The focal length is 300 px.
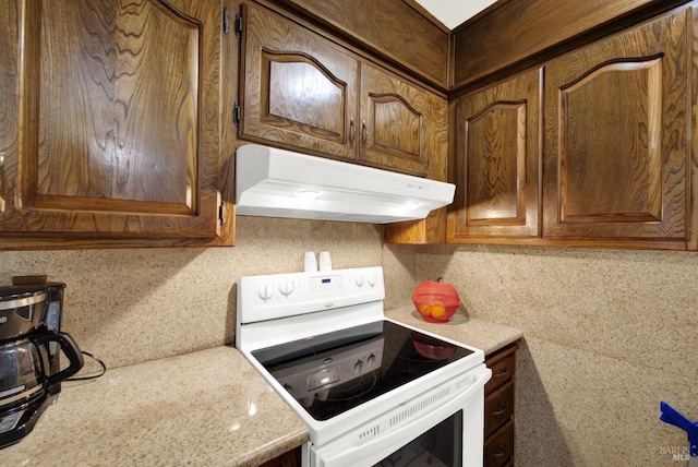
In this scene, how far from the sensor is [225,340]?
1157 millimetres

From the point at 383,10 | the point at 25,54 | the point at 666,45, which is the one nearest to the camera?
the point at 25,54

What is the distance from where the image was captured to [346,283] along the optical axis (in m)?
1.38

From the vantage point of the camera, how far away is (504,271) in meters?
1.45

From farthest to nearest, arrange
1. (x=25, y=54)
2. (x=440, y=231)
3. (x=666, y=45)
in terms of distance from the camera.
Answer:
1. (x=440, y=231)
2. (x=666, y=45)
3. (x=25, y=54)

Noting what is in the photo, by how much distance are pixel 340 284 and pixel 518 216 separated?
2.74 feet

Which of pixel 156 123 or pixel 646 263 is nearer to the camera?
pixel 156 123

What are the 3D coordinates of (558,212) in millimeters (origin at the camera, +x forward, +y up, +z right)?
(1164, 83, 822)

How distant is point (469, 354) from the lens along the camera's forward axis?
1.10m

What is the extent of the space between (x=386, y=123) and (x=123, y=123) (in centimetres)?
89

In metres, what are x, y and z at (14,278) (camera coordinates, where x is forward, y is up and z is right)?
(0.79, -0.12, -0.89)

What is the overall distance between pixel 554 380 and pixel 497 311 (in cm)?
35

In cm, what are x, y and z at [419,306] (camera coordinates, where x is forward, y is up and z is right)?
(147, -36, 35)

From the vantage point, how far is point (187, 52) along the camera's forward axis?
799 millimetres

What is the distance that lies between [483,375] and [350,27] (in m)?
1.37

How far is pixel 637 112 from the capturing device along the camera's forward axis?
3.25ft

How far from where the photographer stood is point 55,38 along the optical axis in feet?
2.09

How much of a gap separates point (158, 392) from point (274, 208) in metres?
0.63

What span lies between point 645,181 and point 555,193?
253 mm

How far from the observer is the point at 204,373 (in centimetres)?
92

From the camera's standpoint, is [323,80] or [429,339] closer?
[323,80]

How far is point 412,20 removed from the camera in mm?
1335

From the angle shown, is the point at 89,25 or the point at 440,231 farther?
the point at 440,231
